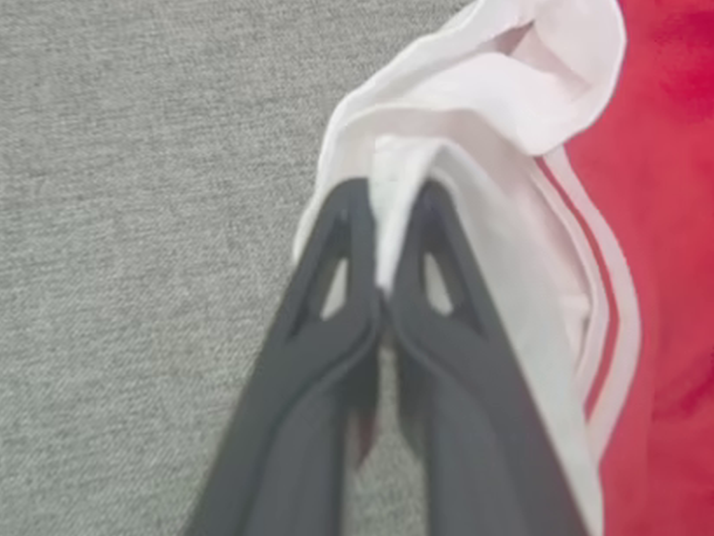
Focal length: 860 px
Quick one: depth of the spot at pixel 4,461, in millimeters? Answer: 180 mm
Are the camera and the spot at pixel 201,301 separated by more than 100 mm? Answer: yep
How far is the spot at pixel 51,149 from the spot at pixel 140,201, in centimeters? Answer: 2.4 cm
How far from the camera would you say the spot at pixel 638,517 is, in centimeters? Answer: 17.9 cm
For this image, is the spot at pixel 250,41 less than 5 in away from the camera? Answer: nope
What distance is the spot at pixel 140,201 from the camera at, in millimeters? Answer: 198 mm
